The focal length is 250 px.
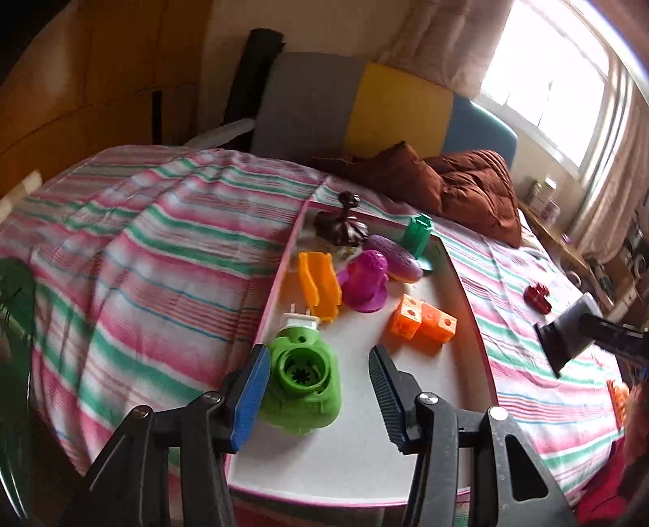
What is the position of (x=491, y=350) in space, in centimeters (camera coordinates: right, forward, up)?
(19.6, 22.7, -7.6)

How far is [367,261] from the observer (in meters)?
0.216

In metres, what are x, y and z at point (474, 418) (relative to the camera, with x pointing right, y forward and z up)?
(0.054, 0.065, -0.047)

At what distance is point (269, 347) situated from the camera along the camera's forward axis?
0.149 meters

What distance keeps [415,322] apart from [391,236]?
14.9 cm

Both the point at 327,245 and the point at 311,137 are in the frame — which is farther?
the point at 311,137

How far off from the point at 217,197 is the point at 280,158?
723 mm

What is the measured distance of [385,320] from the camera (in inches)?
8.85

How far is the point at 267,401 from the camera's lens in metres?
0.124

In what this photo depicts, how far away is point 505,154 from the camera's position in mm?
758

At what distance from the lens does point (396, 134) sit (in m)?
0.812

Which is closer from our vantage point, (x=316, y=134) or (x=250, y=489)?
(x=250, y=489)

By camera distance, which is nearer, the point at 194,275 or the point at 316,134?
the point at 194,275

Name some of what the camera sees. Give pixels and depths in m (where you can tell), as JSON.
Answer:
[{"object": "green cylinder", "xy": [417, 235], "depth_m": 0.265}, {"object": "cluttered shelf", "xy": [548, 199]}, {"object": "orange clip", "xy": [321, 290], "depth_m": 0.208}, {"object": "orange block", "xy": [424, 324], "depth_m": 0.208}]

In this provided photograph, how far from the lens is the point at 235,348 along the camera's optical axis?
179mm

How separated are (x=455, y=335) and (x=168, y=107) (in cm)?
138.2

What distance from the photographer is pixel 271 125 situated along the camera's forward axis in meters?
0.863

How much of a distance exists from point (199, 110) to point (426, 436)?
5.225 ft
